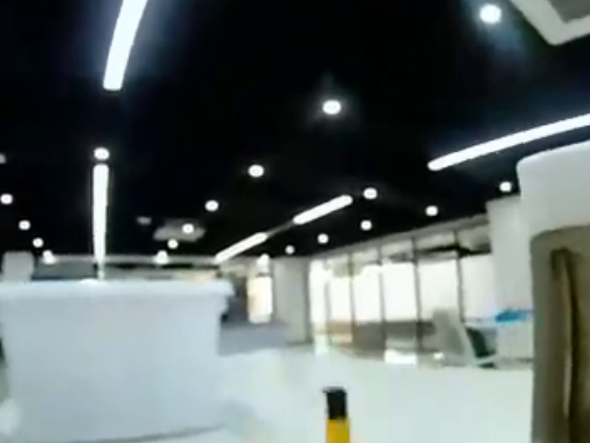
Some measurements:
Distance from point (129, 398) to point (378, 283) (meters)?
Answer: 4.90 m
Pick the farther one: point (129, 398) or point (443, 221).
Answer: point (443, 221)
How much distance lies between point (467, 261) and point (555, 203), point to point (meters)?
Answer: 5.23 m
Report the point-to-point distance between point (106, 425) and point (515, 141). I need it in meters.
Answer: 3.77 m
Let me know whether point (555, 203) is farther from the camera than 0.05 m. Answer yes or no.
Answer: yes
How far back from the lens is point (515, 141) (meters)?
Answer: 3.03 m
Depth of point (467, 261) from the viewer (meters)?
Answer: 4.69 m
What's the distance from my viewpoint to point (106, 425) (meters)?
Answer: 0.41 m
